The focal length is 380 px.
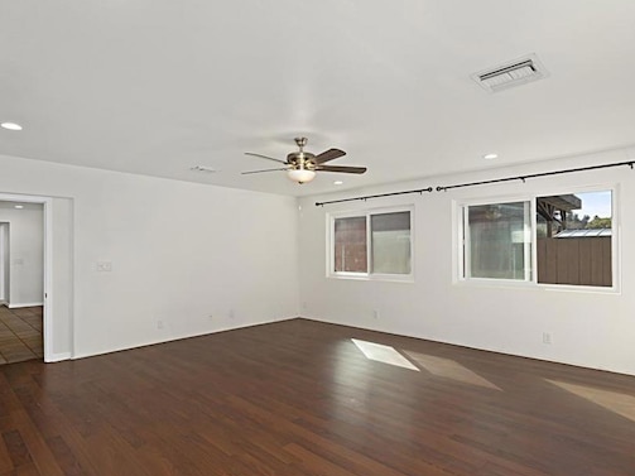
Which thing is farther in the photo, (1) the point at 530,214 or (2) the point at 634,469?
(1) the point at 530,214

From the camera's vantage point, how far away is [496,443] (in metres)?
2.73

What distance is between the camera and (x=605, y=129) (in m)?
3.63

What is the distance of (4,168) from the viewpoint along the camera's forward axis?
4.48 m

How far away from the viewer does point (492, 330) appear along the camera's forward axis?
524cm

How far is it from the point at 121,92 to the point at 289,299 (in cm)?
560

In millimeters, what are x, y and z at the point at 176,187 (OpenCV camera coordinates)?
(-2222, -786, 6027)

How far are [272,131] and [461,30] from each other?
1936 mm

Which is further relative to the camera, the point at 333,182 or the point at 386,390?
the point at 333,182

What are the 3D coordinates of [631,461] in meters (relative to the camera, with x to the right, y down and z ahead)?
(2.06, 1.47, 2.51)

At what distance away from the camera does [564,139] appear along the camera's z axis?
3939 mm

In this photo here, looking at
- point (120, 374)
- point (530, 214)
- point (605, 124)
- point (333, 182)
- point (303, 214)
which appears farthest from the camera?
point (303, 214)

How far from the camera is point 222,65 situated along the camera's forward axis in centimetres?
233

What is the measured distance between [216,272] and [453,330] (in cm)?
391

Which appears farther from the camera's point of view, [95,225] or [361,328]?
[361,328]

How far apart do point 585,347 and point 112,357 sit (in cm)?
582

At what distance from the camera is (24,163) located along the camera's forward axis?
4626 millimetres

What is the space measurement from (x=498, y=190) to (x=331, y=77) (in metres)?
3.69

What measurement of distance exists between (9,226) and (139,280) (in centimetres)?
711

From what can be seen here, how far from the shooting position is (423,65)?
7.68ft

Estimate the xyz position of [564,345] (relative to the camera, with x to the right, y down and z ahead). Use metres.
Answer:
(2.98, 1.30, 4.65)

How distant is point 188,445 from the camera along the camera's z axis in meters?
2.72

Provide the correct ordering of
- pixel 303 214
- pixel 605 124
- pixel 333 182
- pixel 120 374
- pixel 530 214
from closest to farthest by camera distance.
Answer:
pixel 605 124 < pixel 120 374 < pixel 530 214 < pixel 333 182 < pixel 303 214
